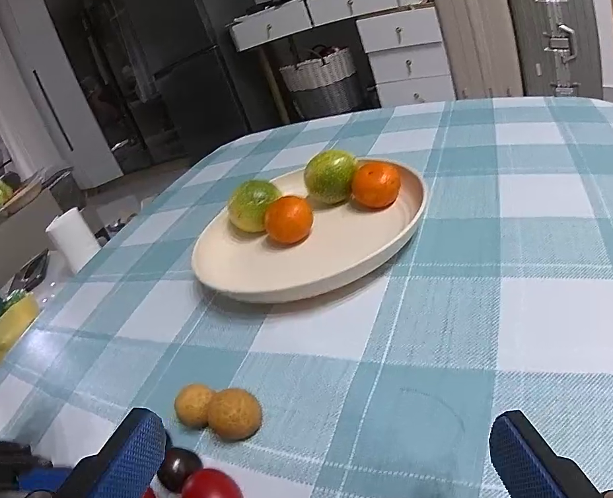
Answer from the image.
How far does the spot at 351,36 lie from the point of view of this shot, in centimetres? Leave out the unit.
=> 186
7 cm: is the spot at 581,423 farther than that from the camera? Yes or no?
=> yes
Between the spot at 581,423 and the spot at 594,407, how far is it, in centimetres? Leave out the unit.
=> 1
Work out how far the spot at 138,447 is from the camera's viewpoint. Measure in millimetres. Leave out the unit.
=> 91
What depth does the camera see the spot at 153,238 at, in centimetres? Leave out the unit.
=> 48
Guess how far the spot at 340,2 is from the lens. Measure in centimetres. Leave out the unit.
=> 152
